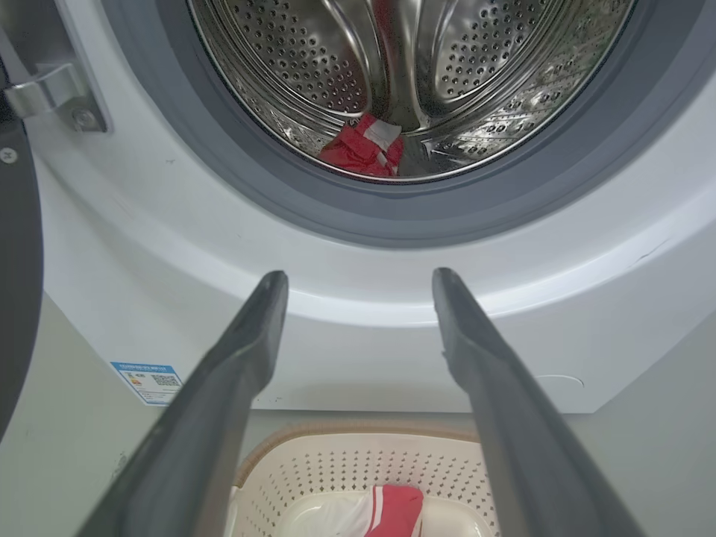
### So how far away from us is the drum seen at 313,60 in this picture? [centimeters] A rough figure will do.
56 centimeters

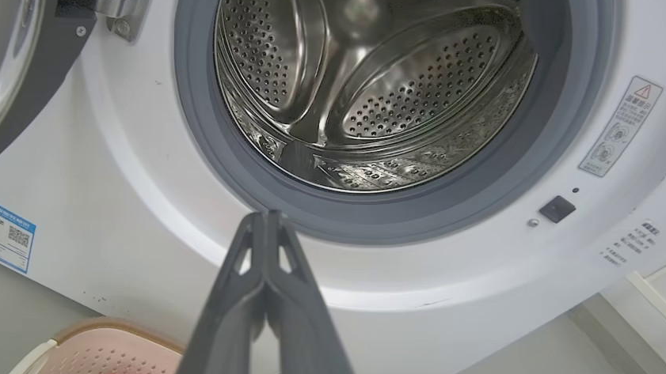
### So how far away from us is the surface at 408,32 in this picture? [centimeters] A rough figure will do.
69 centimeters

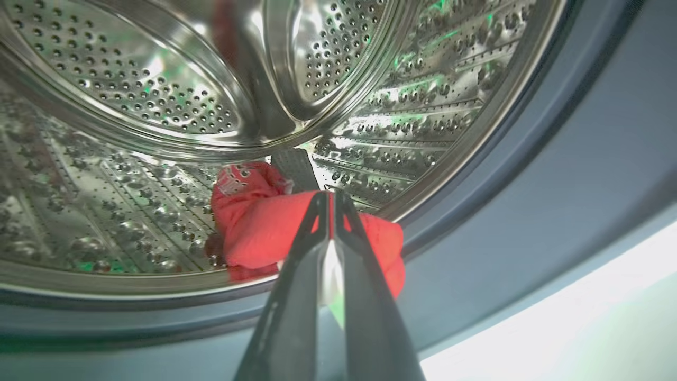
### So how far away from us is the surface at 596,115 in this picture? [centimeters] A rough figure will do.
12 centimeters

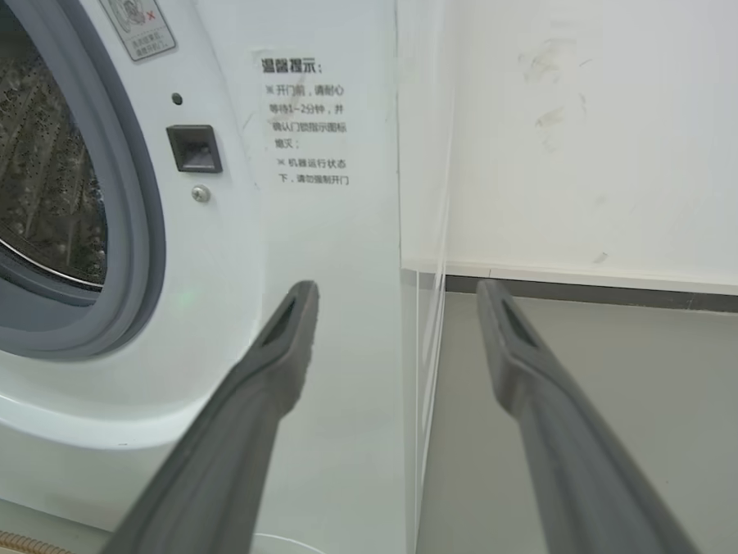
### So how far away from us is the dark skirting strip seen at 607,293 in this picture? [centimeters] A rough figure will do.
80 centimeters

